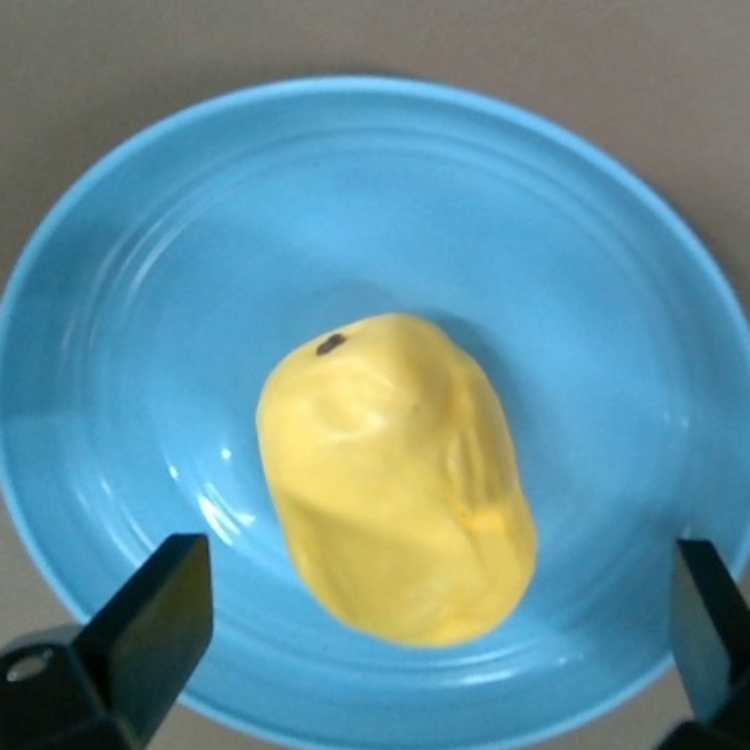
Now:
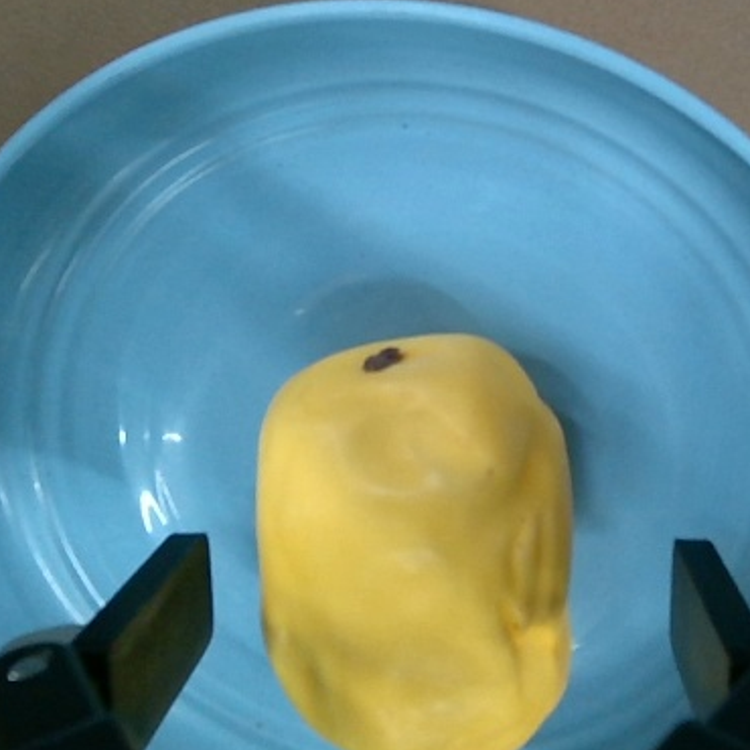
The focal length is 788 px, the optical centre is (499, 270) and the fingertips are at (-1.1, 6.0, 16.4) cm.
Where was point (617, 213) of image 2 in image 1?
[495, 196]
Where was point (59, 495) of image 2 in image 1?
[124, 489]
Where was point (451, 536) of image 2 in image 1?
[397, 458]
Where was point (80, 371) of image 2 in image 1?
[122, 403]
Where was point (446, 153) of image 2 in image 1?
[354, 178]
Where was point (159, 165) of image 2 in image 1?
[141, 235]
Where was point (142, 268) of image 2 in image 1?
[149, 313]
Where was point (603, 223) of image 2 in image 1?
[486, 206]
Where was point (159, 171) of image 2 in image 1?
[142, 239]
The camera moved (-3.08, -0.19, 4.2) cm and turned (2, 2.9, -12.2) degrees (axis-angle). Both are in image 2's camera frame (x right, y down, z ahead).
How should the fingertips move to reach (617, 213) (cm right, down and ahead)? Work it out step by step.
Match in image 1: (495, 196)
Lens distortion: small
Corrected for the turn = (495, 196) rotated by (-2, -2.9, 12.2) degrees = (468, 220)
Parallax in x = 468 − 617 = -149 px
Pixels from centre = 468 − 499 = -31 px
Depth = (focal length × move right − pixels from centre × move ahead) ÷ parallax = (788 × (-3.08) − (-31) × 4.2) ÷ (-149) = (-2427.04 − (-130.2)) ÷ (-149) = -2296.84 ÷ (-149) = 15.4 cm
Right of the camera = (x − centre x) × depth ÷ focal length = (617 − 499) × 15.4 ÷ 788 = 2.3 cm
Down from the camera = (y − centre y) × depth ÷ focal length = (213 − 270) × 15.4 ÷ 788 = -1.1 cm
From the fingertips = (right, down, depth) − fingertips = (2.3, -1.1, 15.4) − (-1.1, 6.0, 16.4) = (3.4, -7.1, -1.0) cm
If I closed now, would that point be between the fingertips? no
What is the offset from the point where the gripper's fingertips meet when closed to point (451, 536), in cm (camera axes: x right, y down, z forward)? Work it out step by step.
Match in image 1: (397, 458)
Lens distortion: small
Corrected for the turn = (397, 458) rotated by (-2, -2.9, 12.2) degrees = (314, 458)
Parallax in x = 314 − 451 = -137 px
Pixels from centre = 314 − 499 = -185 px
Depth = (focal length × move right − pixels from centre × move ahead) ÷ parallax = (788 × (-3.08) − (-185) × 4.2) ÷ (-137) = (-2427.04 − (-777)) ÷ (-137) = -1650.04 ÷ (-137) = 12.0 cm
Right of the camera = (x − centre x) × depth ÷ focal length = (451 − 499) × 12.0 ÷ 788 = -0.7 cm
Down from the camera = (y − centre y) × depth ÷ focal length = (536 − 270) × 12.0 ÷ 788 = 4.1 cm
From the fingertips = (right, down, depth) − fingertips = (-0.7, 4.1, 12.0) − (-1.1, 6.0, 16.4) = (0.4, -1.9, -4.4) cm
If I closed now, would that point be between the fingertips? no
